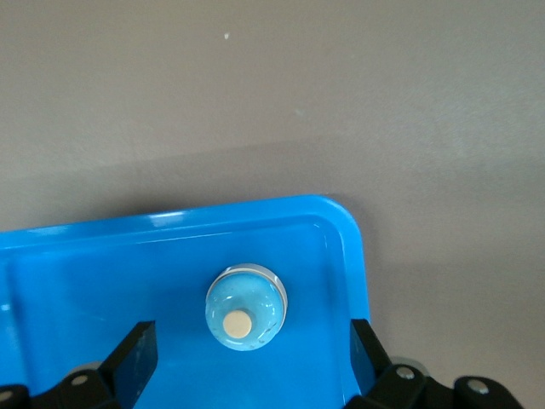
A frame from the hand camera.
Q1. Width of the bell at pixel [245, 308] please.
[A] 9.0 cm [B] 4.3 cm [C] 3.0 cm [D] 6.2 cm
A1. [D]

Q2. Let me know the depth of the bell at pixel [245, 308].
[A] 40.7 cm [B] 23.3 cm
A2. [B]

